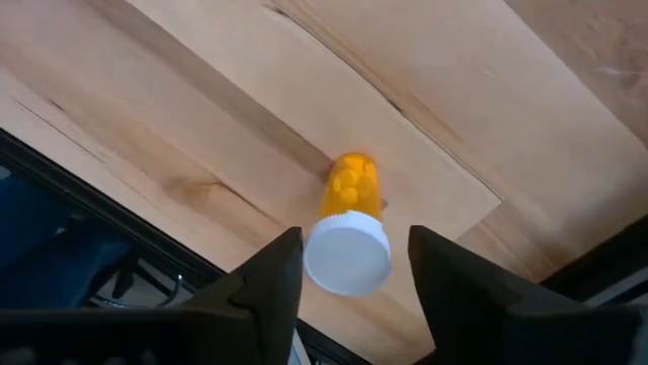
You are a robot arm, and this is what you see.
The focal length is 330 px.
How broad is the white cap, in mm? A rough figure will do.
24
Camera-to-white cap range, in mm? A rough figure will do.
93
